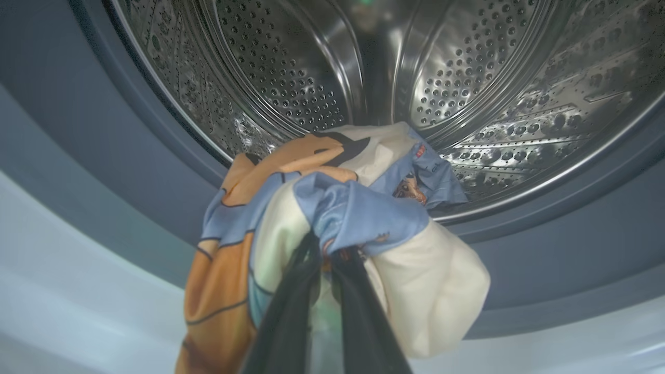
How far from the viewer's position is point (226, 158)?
17.8cm

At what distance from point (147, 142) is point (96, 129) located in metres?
0.03

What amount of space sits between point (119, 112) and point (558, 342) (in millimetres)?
271

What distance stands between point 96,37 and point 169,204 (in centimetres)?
8.3

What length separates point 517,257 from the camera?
141 mm

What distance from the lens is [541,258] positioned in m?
0.14

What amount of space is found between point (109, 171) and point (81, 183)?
1.0 centimetres

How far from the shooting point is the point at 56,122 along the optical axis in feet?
0.28

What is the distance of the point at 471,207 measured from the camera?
18.6 centimetres

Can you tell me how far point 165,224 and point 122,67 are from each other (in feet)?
0.28

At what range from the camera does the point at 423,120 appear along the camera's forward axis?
1.365ft

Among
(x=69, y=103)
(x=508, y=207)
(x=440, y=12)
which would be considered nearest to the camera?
(x=69, y=103)

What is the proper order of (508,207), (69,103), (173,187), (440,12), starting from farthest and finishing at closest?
(440,12), (508,207), (173,187), (69,103)

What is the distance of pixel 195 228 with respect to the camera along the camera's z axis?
0.12 metres

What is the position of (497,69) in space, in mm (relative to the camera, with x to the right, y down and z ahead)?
(236, -189, 358)

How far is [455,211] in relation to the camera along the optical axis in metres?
0.19

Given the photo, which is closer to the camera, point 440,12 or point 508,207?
point 508,207

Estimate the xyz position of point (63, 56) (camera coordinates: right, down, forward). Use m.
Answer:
(-0.105, -0.056, 0.091)

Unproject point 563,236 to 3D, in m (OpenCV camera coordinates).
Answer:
(0.126, 0.020, 0.136)

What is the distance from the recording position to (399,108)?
0.41m

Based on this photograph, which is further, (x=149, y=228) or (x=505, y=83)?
(x=505, y=83)

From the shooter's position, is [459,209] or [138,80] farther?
[459,209]

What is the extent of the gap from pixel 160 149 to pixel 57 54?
0.05 metres
